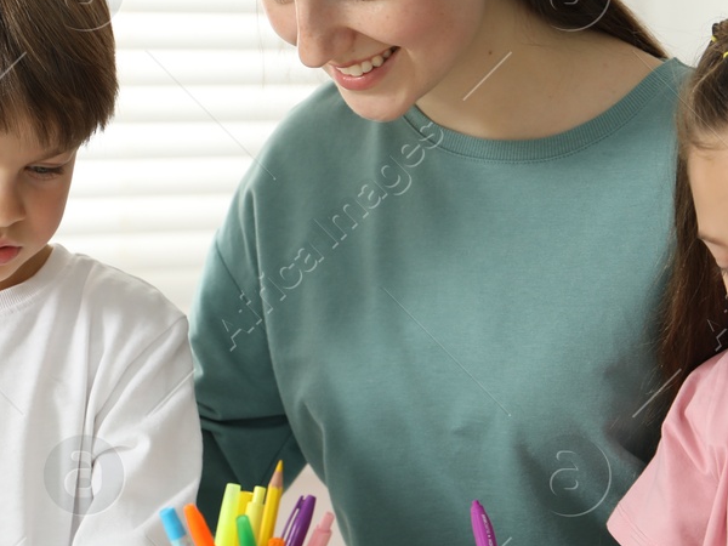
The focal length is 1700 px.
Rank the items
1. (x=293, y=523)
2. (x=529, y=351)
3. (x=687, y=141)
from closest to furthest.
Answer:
(x=293, y=523) → (x=687, y=141) → (x=529, y=351)

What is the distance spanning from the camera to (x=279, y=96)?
9.49 ft

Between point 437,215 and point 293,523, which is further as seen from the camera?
point 437,215

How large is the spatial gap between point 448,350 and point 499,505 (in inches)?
5.4

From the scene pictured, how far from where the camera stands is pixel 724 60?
1.19 meters

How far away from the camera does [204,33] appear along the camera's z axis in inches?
110

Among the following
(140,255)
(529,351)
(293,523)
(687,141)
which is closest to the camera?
(293,523)

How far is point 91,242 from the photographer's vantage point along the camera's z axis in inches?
106

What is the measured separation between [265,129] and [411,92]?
1548 mm

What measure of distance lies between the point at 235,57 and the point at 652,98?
4.89 ft

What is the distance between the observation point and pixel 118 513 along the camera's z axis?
1.23 m

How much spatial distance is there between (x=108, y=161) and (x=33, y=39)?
1447mm

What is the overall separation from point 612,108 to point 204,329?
1.35 feet

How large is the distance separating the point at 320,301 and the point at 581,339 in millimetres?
238

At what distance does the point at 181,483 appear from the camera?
127cm

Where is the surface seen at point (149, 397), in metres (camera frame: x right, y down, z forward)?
(-0.16, 0.09, 1.29)

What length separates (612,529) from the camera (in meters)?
1.25

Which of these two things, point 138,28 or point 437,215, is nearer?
point 437,215

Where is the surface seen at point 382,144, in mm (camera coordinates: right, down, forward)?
(16, -113, 1497)

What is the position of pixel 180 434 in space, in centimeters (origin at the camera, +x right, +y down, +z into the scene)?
(-14, 12, 128)

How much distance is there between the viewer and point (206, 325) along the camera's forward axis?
1.53 meters

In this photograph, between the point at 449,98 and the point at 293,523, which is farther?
the point at 449,98

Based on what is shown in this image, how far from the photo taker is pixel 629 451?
1399 mm
